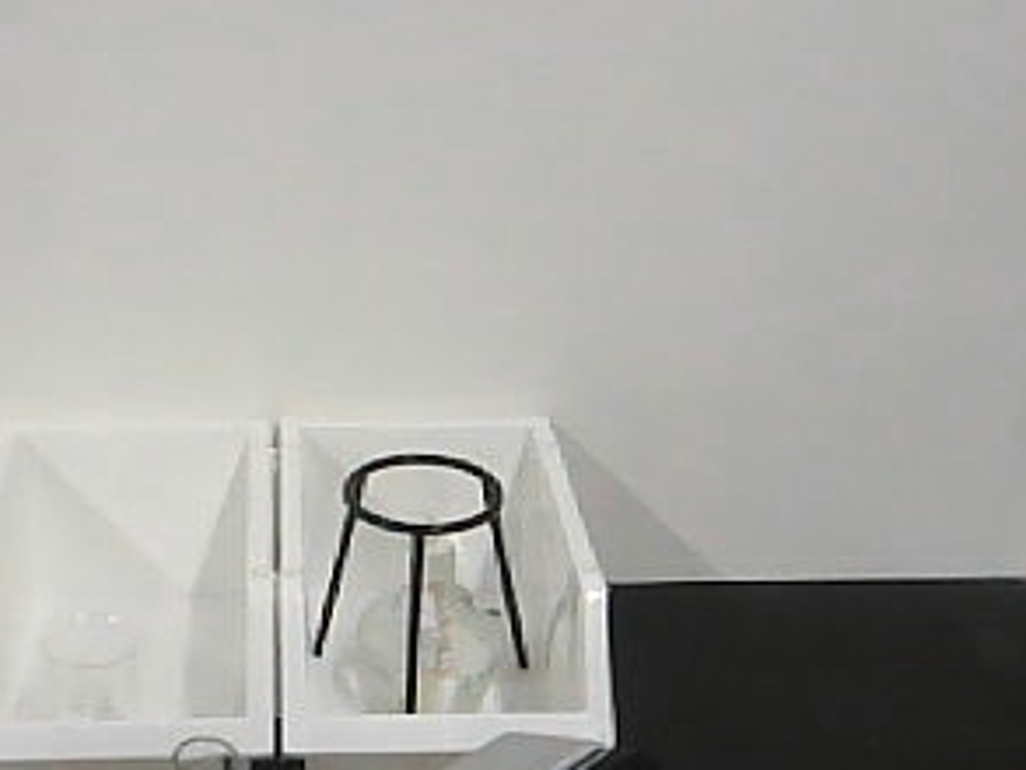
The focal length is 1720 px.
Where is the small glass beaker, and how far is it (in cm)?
(92, 656), 94.5 cm
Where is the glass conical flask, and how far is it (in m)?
(460, 659), 0.905 m
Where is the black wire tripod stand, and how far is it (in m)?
(488, 516), 0.988 m
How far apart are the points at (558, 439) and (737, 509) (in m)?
0.122
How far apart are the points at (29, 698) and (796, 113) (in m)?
0.515
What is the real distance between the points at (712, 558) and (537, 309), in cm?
19.2
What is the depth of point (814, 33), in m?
0.905
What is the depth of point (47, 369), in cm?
96.1
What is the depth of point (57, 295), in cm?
94.5
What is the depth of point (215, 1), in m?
0.882
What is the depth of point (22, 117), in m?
0.902
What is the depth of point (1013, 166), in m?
0.941
